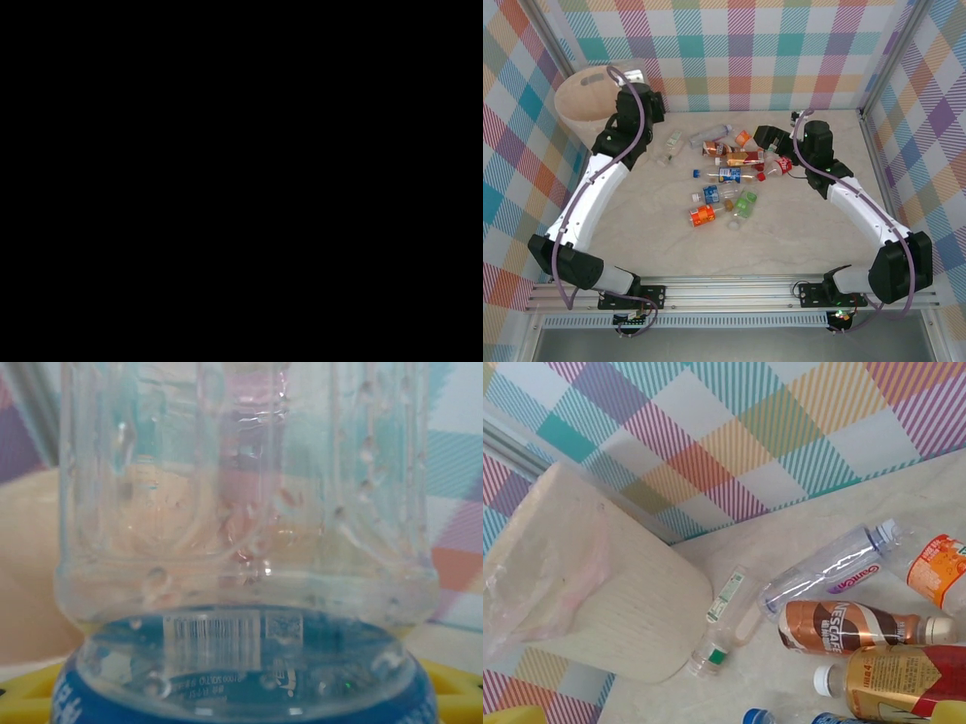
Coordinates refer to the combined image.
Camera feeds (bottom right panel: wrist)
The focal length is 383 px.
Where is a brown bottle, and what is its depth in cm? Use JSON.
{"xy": [848, 625], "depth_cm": 36.1}
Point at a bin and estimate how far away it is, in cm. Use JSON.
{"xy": [570, 588], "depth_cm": 45.8}
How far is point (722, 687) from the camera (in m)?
0.519
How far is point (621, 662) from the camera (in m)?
0.565
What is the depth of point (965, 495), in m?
0.400
